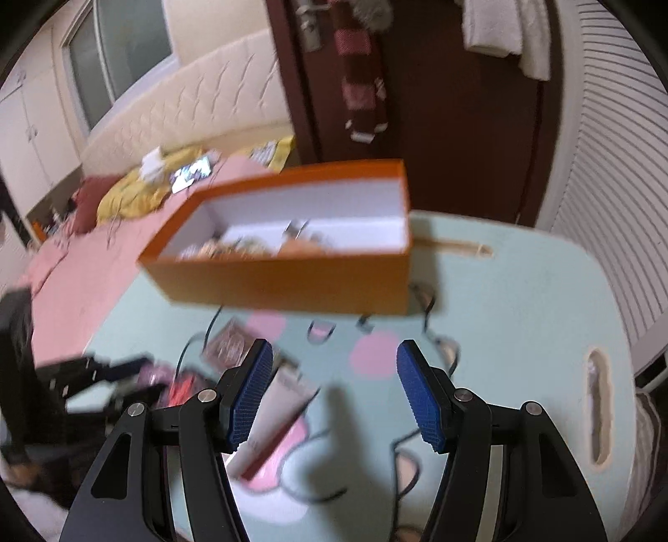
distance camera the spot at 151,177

691 millimeters

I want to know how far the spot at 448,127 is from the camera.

577 millimeters

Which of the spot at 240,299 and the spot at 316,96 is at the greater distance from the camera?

The spot at 316,96

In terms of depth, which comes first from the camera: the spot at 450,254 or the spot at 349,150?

The spot at 450,254

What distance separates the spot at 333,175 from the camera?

238 millimeters

